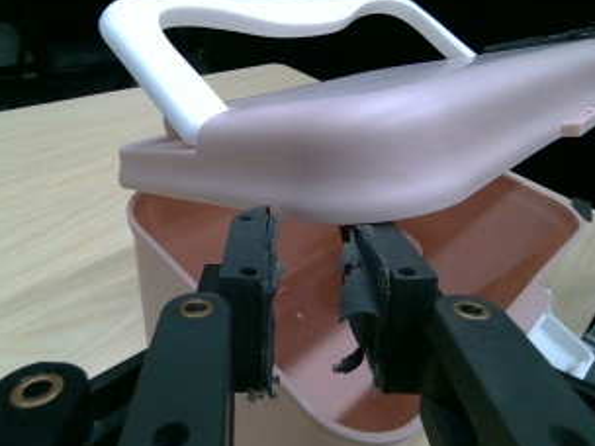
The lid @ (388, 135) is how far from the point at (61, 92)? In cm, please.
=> 192.4 centimeters
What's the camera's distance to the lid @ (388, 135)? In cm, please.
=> 9.5 centimeters
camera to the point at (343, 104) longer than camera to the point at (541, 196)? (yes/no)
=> no
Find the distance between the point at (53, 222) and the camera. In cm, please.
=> 35.8 centimeters
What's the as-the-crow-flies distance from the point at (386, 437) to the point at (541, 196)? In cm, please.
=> 20.2 centimeters
